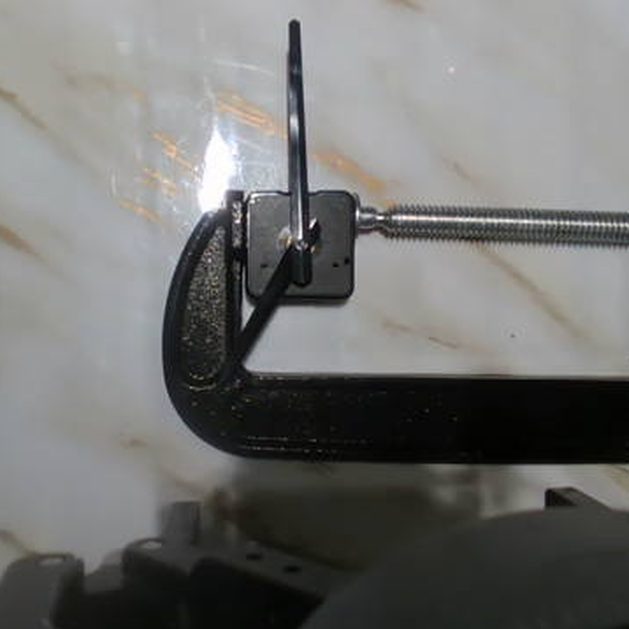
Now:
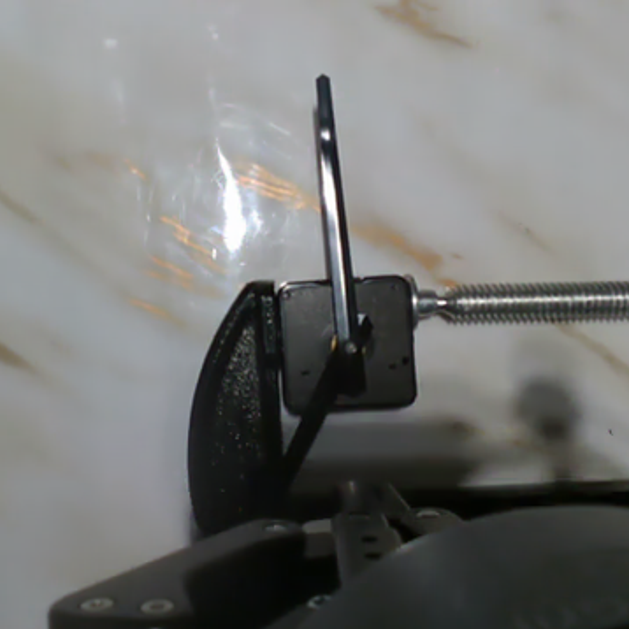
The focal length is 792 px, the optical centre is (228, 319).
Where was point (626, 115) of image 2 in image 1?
[542, 74]
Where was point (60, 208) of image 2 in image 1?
[69, 120]
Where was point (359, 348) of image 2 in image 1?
[309, 246]
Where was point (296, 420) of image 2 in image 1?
[253, 304]
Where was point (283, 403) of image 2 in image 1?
[244, 289]
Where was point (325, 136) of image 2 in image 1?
[294, 71]
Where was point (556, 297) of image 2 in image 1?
[472, 218]
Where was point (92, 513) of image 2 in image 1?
[80, 378]
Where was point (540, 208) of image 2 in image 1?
[467, 147]
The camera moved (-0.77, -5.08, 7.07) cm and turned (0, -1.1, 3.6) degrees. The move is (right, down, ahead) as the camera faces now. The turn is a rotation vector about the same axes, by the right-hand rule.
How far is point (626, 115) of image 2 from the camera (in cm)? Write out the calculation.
In image 1: (542, 74)
Lens distortion: small
Without the rotation = (542, 74) rotated by (0, 1.1, -3.6) degrees = (544, 52)
Parallax in x = 544 - 626 = -82 px
Pixels from centre = 544 - 228 = 316 px
Depth = (focal length * move right - pixels from centre * move ahead) / parallax = (792 * (-0.77) - 316 * 7.07) / (-82) = (-609.84 - 2234.12) / (-82) = -2843.96 / (-82) = 34.7 cm
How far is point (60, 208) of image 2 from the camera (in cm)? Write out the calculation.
In image 1: (69, 120)
Lens distortion: small
Without the rotation = (69, 120) rotated by (0, 1.1, -3.6) degrees = (73, 131)
Parallax in y = 131 - 208 = -77 px
Pixels from centre = 131 - 319 = -188 px
Depth = (focal length * move down - pixels from centre * move ahead) / parallax = (792 * (-5.08) - (-188) * 7.07) / (-77) = (-4023.36 - (-1329.16)) / (-77) = -2694.2 / (-77) = 35.0 cm
